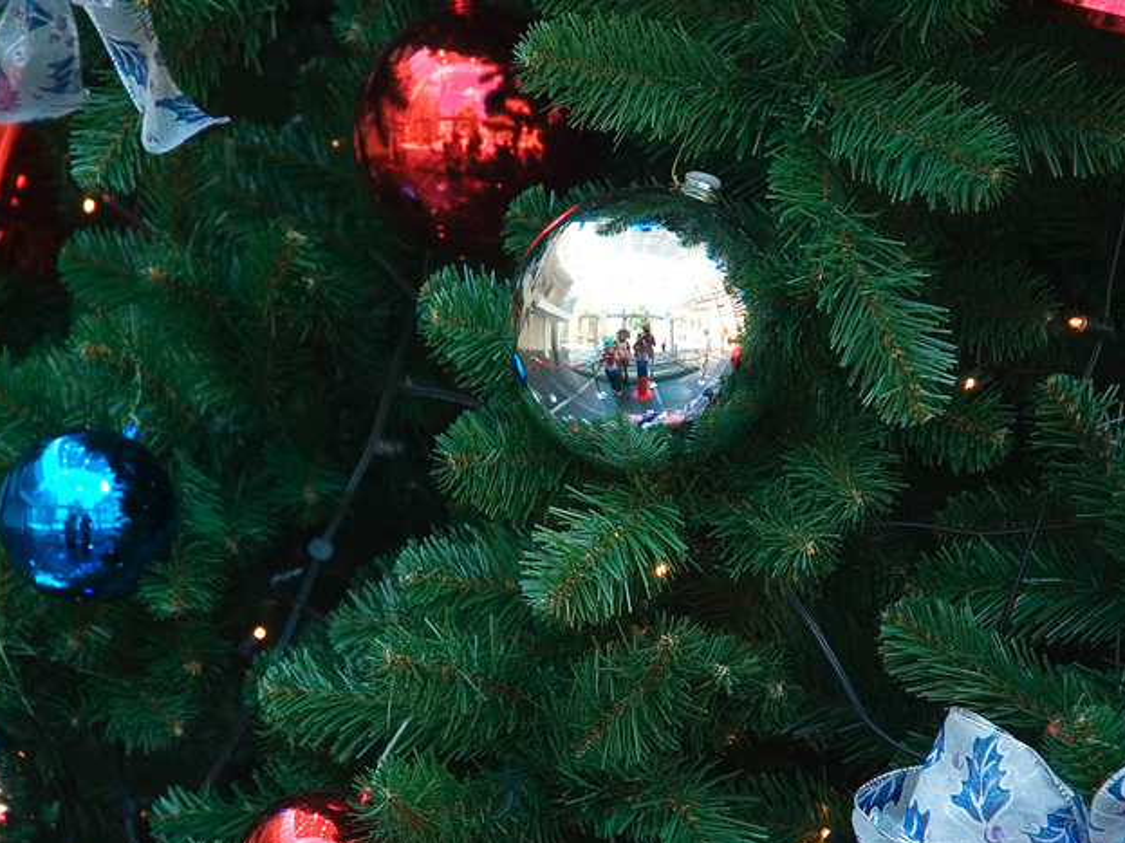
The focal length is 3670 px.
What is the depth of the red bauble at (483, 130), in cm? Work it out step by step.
Endpoints: (376, 61), (501, 243)
True size ≈ 12.6 cm
Apparent size = √((501 - 376)² + (243 - 61)²) = 221 px
Depth = focal length · true size / apparent size = 3670 · 12.6 / 221 = 209.2 cm
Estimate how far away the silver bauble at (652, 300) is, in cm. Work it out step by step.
Endpoints: (637, 187), (639, 430)
True size ≈ 13.0 cm
Apparent size = √((639 - 637)² + (430 - 187)²) = 243 px
Depth = focal length · true size / apparent size = 3670 · 13.0 / 243 = 196.3 cm
